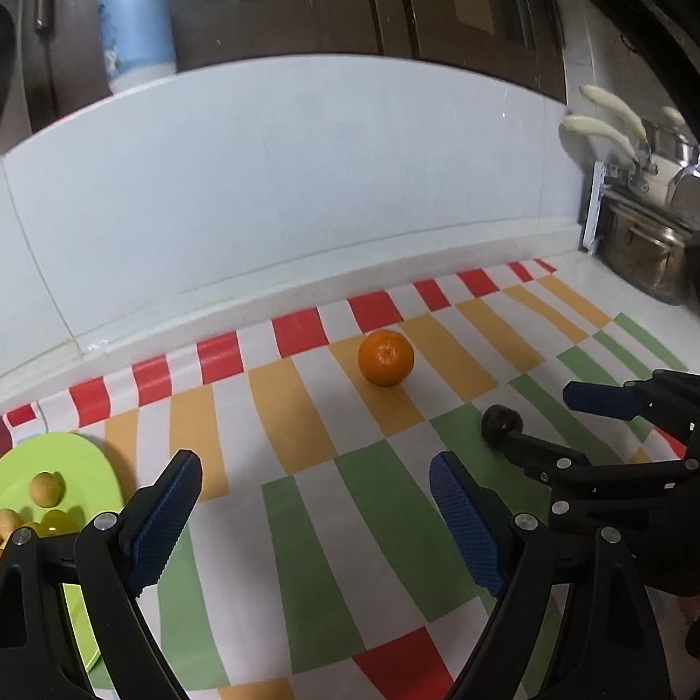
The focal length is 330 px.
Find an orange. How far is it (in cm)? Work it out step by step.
Position in the image: (386, 356)
Endpoints: (357, 358), (414, 358)
Size in pixels = 414 - 357 = 57 px
Real size ≈ 4.1 cm
Distance = focal length * real size / size in pixels = 330 * 4.1 / 57 = 23.7 cm
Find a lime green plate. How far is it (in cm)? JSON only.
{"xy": [69, 455], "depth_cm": 19.9}
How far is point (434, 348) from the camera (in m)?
0.266
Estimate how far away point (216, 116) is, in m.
0.188
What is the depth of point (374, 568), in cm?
14.5
